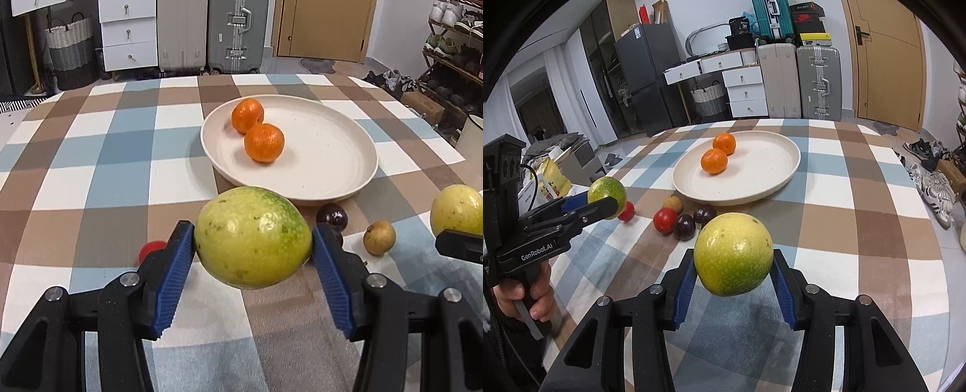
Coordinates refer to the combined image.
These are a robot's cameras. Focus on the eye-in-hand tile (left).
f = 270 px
Between the point at (427,95) and the point at (238,259), the greater distance from the camera belongs to the point at (427,95).
The point at (159,117) lies at roughly 342 mm from the camera.
The cream plate at (321,185) sits 263 mm from the camera.
When the point at (417,339) and the large yellow-green fruit at (253,237) are compared by distance to the camera, the closer is the large yellow-green fruit at (253,237).
